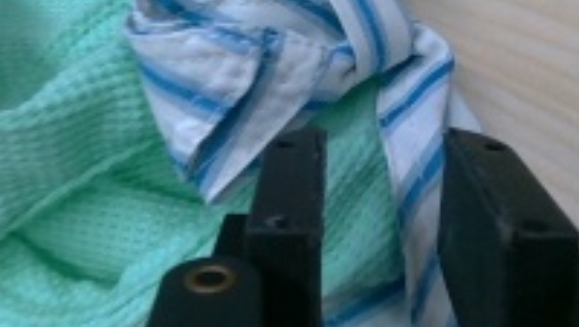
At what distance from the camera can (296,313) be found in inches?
2.93

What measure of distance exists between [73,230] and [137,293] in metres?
0.021

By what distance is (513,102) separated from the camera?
157mm

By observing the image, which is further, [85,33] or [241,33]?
[85,33]

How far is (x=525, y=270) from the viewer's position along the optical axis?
0.230 feet

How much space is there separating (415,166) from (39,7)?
116 millimetres

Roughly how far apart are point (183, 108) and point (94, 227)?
0.035 metres

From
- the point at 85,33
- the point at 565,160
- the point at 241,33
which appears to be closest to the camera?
the point at 241,33

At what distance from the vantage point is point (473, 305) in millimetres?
81

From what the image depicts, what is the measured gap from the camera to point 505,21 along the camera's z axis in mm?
168

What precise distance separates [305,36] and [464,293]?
0.057 metres

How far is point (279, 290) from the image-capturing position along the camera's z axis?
7.4 centimetres

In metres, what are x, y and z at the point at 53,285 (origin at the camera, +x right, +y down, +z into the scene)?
(-0.047, 0.024, 0.128)

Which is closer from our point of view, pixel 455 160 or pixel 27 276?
pixel 455 160

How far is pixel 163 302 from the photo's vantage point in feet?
0.216

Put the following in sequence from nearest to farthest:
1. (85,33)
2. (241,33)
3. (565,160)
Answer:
(241,33), (565,160), (85,33)

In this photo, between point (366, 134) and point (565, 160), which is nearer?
point (366, 134)

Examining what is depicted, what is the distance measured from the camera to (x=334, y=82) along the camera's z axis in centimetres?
11.8

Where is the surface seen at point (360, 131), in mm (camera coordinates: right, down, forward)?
(14, -7, 127)

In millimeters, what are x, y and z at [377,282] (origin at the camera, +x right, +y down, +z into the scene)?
(17, 22, 120)

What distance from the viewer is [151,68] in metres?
0.116

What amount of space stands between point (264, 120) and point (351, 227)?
0.027m
